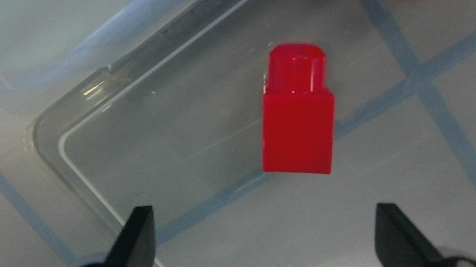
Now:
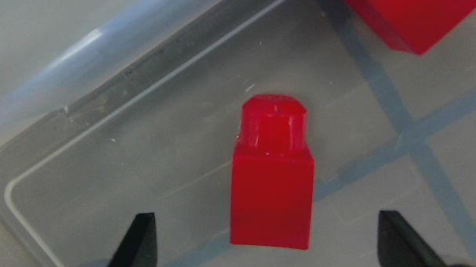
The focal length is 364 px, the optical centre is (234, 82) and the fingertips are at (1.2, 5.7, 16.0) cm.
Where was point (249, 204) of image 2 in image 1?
[279, 136]
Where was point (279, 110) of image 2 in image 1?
[302, 54]
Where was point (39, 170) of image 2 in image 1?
[88, 123]
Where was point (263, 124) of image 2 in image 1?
[288, 67]
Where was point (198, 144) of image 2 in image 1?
[228, 94]
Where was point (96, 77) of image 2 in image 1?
[137, 36]
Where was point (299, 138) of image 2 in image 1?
[320, 80]
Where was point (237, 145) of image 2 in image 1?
[266, 87]
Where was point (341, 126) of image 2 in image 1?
[356, 71]
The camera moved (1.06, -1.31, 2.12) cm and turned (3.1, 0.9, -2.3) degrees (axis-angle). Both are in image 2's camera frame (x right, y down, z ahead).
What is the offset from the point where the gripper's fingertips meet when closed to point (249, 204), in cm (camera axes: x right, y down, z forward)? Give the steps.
Same point in image 1: (279, 136)
Lens distortion: small
With the camera's turn undone = (279, 136) rotated by (-3.1, -0.9, 2.3) degrees = (271, 158)
Shift in y = 158 − 204 = -46 px
Pixels from centre = 158 − 82 = 76 px
Depth = (focal length × move down − pixels from centre × move ahead) / shift = (364 × (-1.31) − 76 × 2.12) / (-46) = (-476.84 − 161.12) / (-46) = -637.96 / (-46) = 13.9 cm
Right of the camera = (x − centre x) × depth / focal length = (249 − 234) × 13.9 / 364 = 0.6 cm
Down from the camera = (y − centre y) × depth / focal length = (204 − 82) × 13.9 / 364 = 4.7 cm
Offset = (right, down, depth) − fingertips = (0.6, 4.7, 13.9) − (1.2, 5.7, 16.0) = (-0.6, -1.0, -2.1) cm
Is that point where the fingertips would close? maybe
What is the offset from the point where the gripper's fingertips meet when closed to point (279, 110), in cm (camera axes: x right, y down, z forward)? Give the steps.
Same point in image 1: (302, 54)
Lens distortion: small
With the camera's turn undone = (302, 54) rotated by (-3.1, -0.9, 2.3) degrees = (297, 76)
Shift in y = 76 − 110 = -34 px
Pixels from centre = 76 − 82 = -6 px
Depth = (focal length × move down − pixels from centre × move ahead) / shift = (364 × (-1.31) − (-6) × 2.12) / (-34) = (-476.84 − (-12.72)) / (-34) = -464.12 / (-34) = 13.7 cm
Right of the camera = (x − centre x) × depth / focal length = (279 − 234) × 13.7 / 364 = 1.7 cm
Down from the camera = (y − centre y) × depth / focal length = (110 − 82) × 13.7 / 364 = 1.1 cm
Offset = (right, down, depth) − fingertips = (1.7, 1.1, 13.7) − (1.2, 5.7, 16.0) = (0.5, -4.6, -2.3) cm
Is that point where the fingertips would close? no
